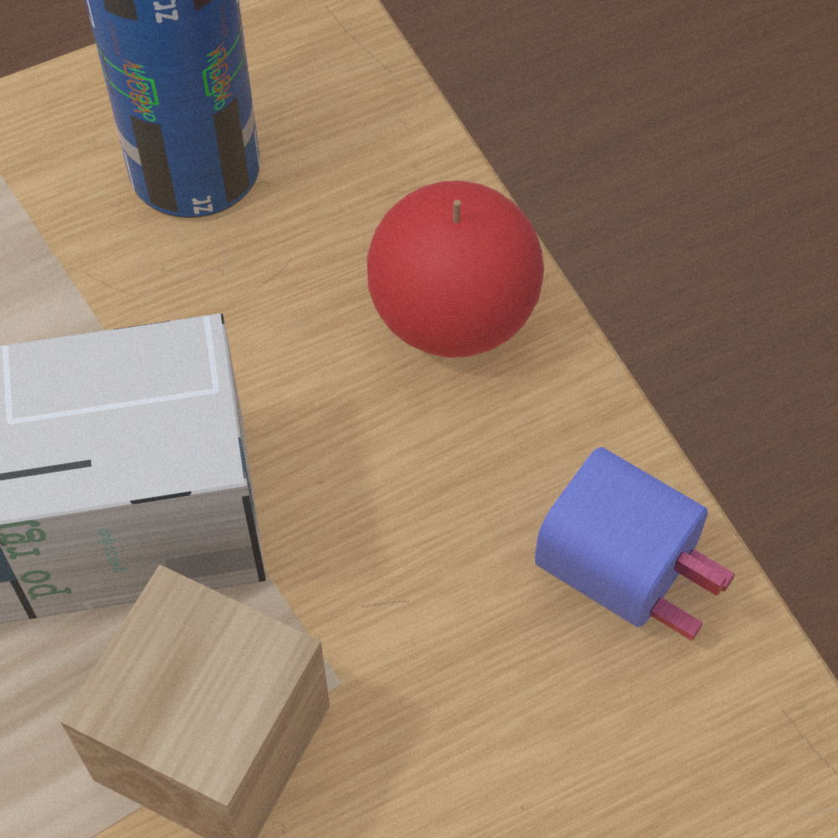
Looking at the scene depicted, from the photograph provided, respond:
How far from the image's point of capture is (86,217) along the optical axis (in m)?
0.653

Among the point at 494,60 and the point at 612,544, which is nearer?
the point at 612,544

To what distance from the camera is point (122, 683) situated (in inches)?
19.47

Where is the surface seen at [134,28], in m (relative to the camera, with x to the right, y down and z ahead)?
(-0.097, -0.132, 0.557)

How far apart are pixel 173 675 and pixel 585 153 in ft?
4.428

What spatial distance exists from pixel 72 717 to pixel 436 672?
0.423 feet

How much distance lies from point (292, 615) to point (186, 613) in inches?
2.68

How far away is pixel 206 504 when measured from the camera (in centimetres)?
51.7

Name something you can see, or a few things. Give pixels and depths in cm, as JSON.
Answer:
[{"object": "cube", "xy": [199, 708], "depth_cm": 49.1}]

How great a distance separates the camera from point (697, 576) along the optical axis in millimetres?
544

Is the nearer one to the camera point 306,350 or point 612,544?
point 612,544

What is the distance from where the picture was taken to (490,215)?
58.1cm

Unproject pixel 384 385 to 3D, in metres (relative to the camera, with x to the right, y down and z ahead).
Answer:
(-0.013, -0.013, 0.614)

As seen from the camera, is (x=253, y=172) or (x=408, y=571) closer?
(x=408, y=571)

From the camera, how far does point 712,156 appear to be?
1.769 m

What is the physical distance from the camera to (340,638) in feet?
1.849

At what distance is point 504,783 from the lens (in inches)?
21.19

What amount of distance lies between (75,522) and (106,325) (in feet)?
0.443
